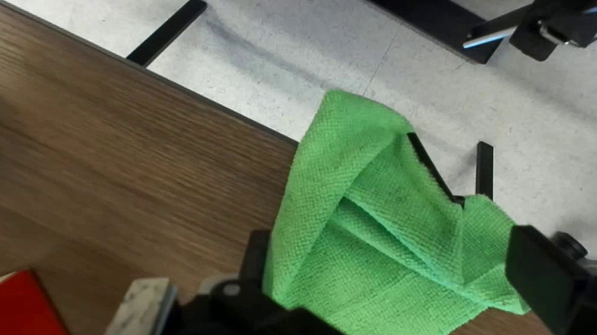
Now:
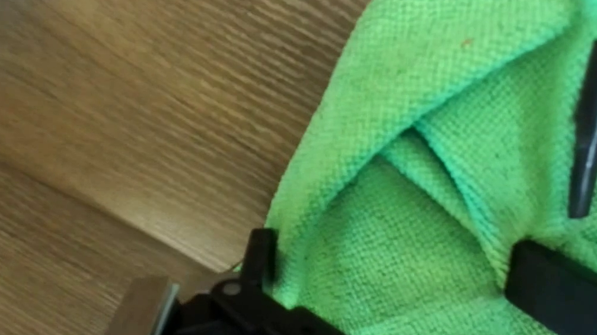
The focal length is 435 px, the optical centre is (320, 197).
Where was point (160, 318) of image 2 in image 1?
on the gripper
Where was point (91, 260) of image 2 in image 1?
out of view
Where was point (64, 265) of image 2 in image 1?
out of view
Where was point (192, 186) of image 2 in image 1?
out of view
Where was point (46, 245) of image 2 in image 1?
out of view
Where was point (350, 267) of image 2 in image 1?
out of view
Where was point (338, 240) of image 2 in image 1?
out of view
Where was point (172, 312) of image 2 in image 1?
on the gripper
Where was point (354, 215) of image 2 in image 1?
out of view
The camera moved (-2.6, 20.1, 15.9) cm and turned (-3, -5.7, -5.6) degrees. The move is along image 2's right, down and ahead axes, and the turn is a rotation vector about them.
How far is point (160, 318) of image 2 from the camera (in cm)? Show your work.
In image 1: it moves with the camera, so can't triangulate
Depth by eye ≈ 9.8 cm
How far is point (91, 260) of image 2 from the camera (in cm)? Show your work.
In image 1: out of view, so can't triangulate
Depth by eye ≈ 19.1 cm
